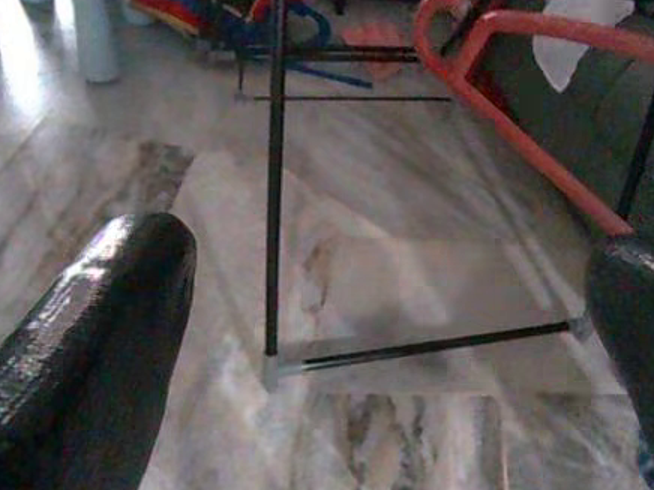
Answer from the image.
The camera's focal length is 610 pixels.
Where along the depth axis is the surface at x=78, y=116, counting from the camera? Roughly is fine.
Answer:
approx. 1091 millimeters
Calculate the distance from the surface at x=438, y=370 to the surface at x=540, y=283. Roughly is fine.
Answer:
approx. 279 millimeters
Estimate the distance from the camera to the surface at x=50, y=48. Roughly is fine.
Answer:
approx. 1179 millimeters
Work out how far the surface at x=335, y=245 is from the camera's viewpoint. Roughly is fine.
Answer:
approx. 1026 millimeters
Is the surface at x=155, y=9 at less than 1700 millimeters from the camera? True or false?
Answer:
true
